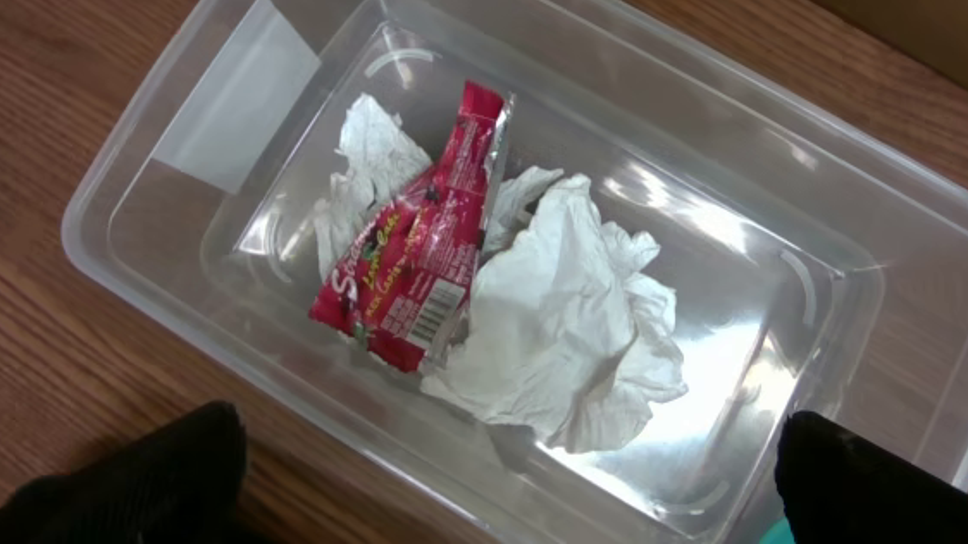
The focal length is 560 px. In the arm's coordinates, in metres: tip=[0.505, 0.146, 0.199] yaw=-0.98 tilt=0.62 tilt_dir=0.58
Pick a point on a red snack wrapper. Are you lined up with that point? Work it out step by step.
Red snack wrapper: pixel (395, 293)
Spot straight below the gripper: (505, 367)
Offset right in the image ≈ -0.052 m
Offset up in the image ≈ 0.034 m
Image right, in the arm's axes = (cos(yaw), sin(yaw)) = (cos(-0.98), sin(-0.98)) = (0.557, -0.830)
Image up, in the arm's axes = (-sin(yaw), cos(yaw)) = (0.830, 0.557)
Move = offset right * image right + offset up * image up = -0.052 * (0.557, -0.830) + 0.034 * (0.830, 0.557) = (-0.001, 0.062) m
Target = tip + move = (0.505, 0.146) + (-0.001, 0.062) = (0.504, 0.208) m
Length of the move = sqrt((-0.001)^2 + 0.062^2) = 0.062 m
Lined up (within 0.02 m)? 0.062 >= 0.02, so no
